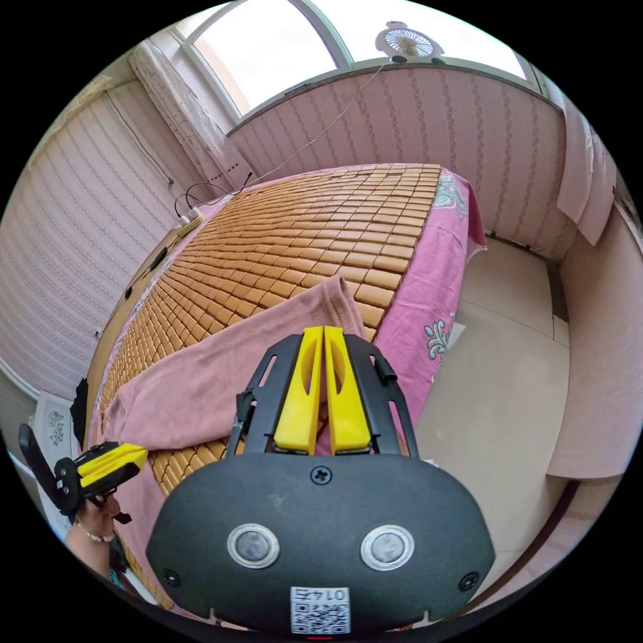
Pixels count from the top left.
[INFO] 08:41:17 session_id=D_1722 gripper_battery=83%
please estimate depth for the spot at pixel x=466, y=335
Answer in centimetres.

Estimated at 62.4 cm.

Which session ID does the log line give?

D_1722

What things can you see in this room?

I can see a bed with a tan tiled mat, folded pink cloth, a fan by the window, striped wallpaper, and two grippers with yellow fingers.

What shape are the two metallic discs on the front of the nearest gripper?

They're round.

how far apart the pink bedsheet seen at x=428, y=295 and the spot at pixel x=406, y=212
Answer in centimetres.

About 16.6 cm.

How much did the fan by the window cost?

The photo doesn't show what the fan cost, so I can't tell.

